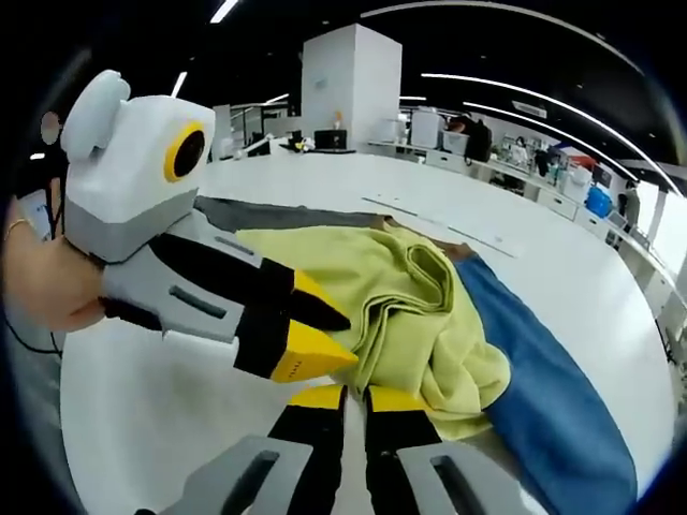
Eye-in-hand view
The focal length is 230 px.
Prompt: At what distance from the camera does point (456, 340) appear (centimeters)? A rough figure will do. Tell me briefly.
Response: Point (456, 340) is at a depth of 12 centimetres.

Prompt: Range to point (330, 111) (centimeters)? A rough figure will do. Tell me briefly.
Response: Point (330, 111) has a depth from the camera of 240 centimetres.

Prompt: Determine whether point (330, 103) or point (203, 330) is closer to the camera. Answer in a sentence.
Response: Between point (330, 103) and point (203, 330), the one more in the foreground is point (203, 330).

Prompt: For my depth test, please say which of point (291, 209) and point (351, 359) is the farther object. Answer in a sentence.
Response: From the camera's viewpoint, the farther of point (291, 209) and point (351, 359) is point (291, 209).

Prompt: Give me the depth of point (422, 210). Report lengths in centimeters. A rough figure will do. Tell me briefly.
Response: The image puts point (422, 210) at a depth of 36 centimetres.

